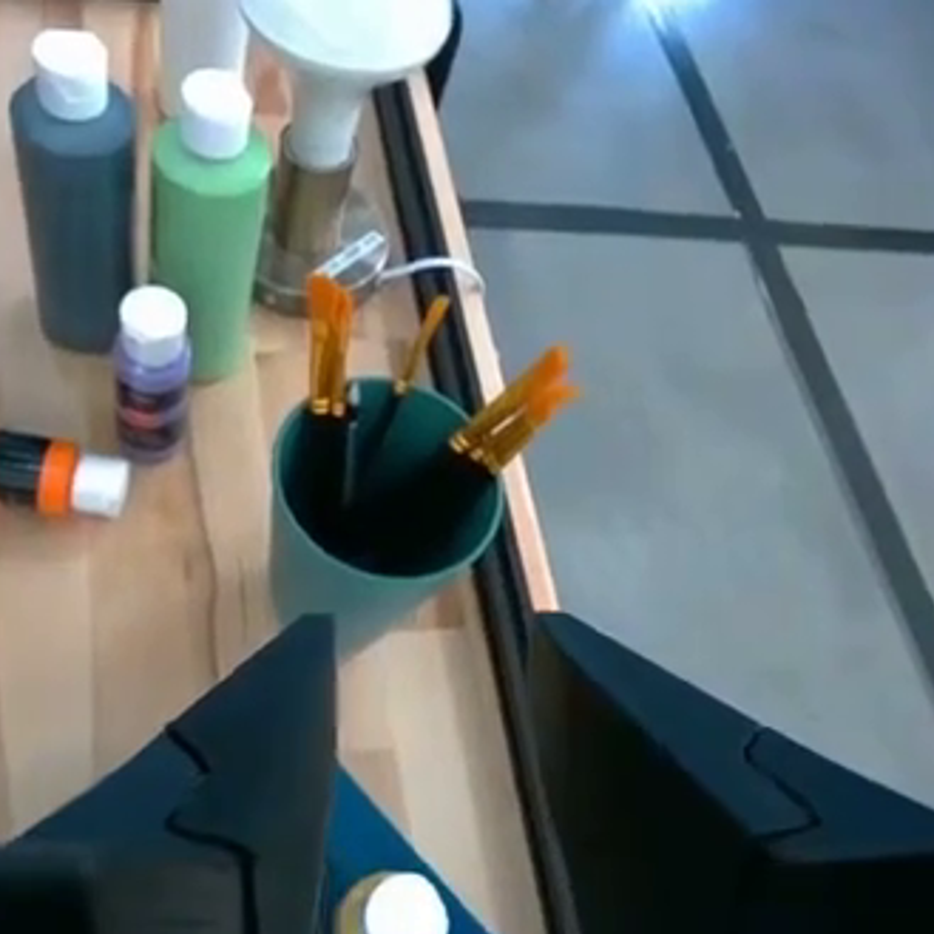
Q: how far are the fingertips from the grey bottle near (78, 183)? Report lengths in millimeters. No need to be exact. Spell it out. three hundred thirty-seven millimetres
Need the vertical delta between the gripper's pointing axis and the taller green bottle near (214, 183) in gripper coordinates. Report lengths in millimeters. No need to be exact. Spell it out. forty-six millimetres up
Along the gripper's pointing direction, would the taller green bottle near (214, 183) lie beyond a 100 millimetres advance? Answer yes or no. yes
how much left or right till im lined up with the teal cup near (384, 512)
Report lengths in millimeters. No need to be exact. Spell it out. two millimetres left
